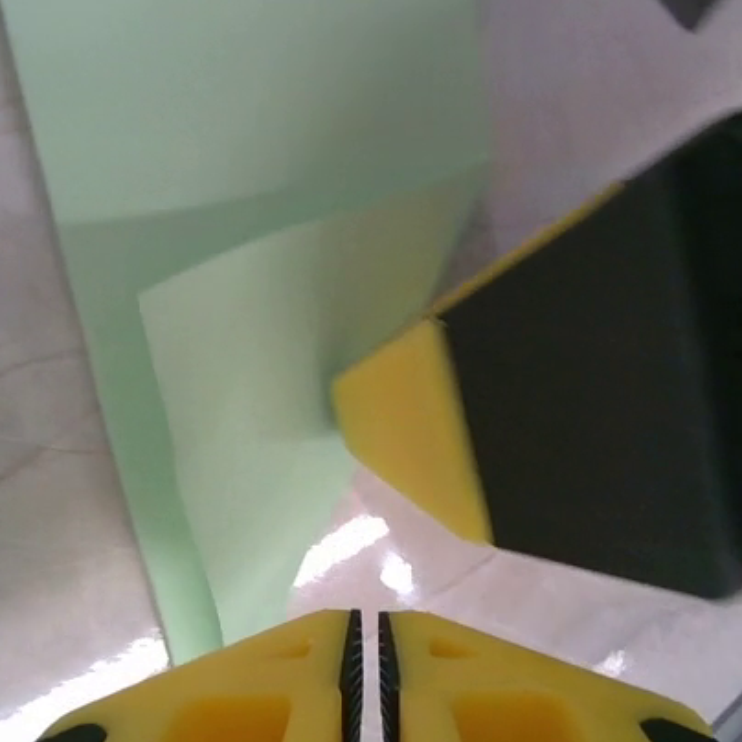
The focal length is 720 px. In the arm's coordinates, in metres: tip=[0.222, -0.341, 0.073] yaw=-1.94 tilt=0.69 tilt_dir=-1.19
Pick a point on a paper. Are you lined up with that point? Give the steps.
Paper: pixel (254, 100)
Going straight down, the gripper lands at: (219, 554)
Offset right in the image ≈ 0.007 m
Offset up in the image ≈ 0.088 m
Image right, in the arm's axes = (cos(yaw), sin(yaw)) = (cos(-1.94), sin(-1.94)) = (-0.361, -0.933)
Image up, in the arm's axes = (-sin(yaw), cos(yaw)) = (0.933, -0.361)
Move = offset right × image right + offset up × image up = 0.007 × (-0.361, -0.933) + 0.088 × (0.933, -0.361) = (0.080, -0.038) m
Goal = tip + move = (0.222, -0.341) + (0.080, -0.038) = (0.302, -0.379) m
Length of the move = √(0.080² + (-0.038)²) = 0.089 m
Lined up (within 0.02 m)? 0.089 ≥ 0.02, so no
